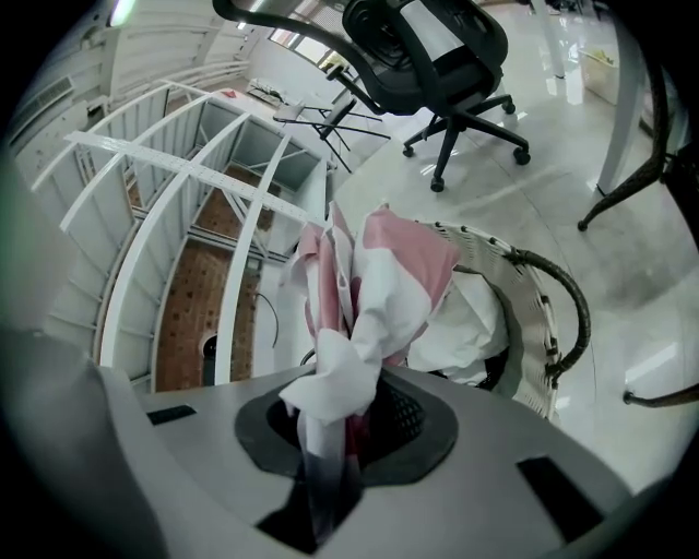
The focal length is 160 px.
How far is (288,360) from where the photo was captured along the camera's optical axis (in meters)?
0.940

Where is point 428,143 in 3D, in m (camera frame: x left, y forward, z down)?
(-0.432, 0.713, -0.757)

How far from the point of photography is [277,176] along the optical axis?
1.492 metres

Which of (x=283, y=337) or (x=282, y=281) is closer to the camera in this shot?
(x=283, y=337)

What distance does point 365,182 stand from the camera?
104.6 centimetres

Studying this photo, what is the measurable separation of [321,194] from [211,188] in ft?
3.302

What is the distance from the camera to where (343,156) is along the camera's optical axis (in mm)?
1432

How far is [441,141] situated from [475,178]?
0.356 meters

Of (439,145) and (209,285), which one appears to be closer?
(439,145)

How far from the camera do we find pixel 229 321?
530mm

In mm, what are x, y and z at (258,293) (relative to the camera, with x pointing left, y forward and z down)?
(698, 1153, 101)

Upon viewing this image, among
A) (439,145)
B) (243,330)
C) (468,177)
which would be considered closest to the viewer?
(468,177)

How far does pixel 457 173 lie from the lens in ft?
1.878

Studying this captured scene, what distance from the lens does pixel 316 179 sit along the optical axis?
51.98 inches

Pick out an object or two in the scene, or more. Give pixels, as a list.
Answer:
- white garment [471, 322]
- black office chair [437, 49]
- round woven basket [552, 318]

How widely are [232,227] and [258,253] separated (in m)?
0.349

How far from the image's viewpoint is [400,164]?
2.763ft

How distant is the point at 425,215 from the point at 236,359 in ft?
4.518
